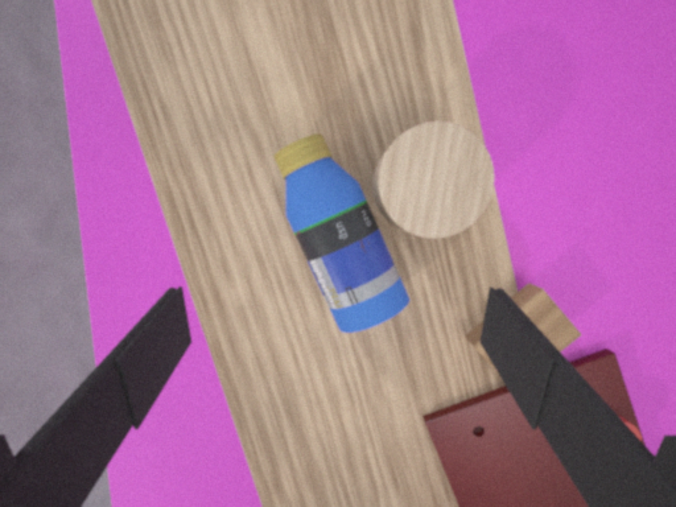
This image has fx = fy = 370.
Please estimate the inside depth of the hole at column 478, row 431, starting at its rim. 0.2 in
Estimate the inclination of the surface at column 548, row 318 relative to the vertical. 90 deg
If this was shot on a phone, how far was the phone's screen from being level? 7 deg
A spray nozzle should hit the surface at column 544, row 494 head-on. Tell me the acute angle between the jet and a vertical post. 0 deg
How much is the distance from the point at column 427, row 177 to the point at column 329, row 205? 2.1 in
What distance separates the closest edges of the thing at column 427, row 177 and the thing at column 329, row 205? 0.2 in
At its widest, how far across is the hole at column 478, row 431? 0.3 in
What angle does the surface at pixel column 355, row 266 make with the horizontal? 7 deg
